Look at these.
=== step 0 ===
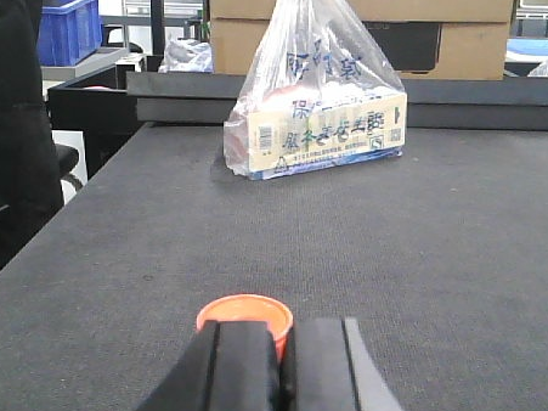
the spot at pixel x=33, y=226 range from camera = 100.1 centimeters
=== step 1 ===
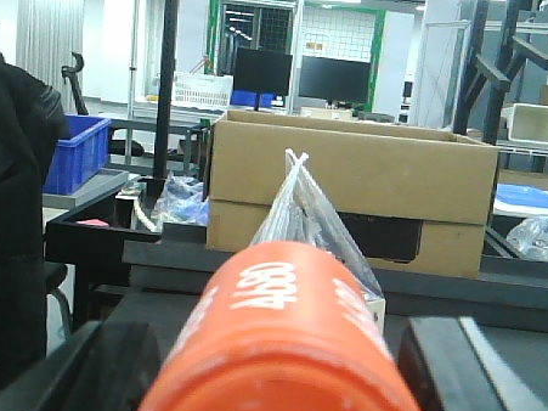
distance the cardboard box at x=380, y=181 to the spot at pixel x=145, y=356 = 87.3 centimeters
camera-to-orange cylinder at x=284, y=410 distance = 8.0 centimeters
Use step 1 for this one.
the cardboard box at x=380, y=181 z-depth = 94.7 centimeters
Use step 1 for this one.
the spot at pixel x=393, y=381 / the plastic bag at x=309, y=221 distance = 71.4 centimeters
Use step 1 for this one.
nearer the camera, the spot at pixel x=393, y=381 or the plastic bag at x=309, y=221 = the spot at pixel x=393, y=381
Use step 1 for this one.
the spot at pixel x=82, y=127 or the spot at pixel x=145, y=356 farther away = the spot at pixel x=82, y=127
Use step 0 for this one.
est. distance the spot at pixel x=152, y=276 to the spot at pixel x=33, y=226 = 60.6 centimeters
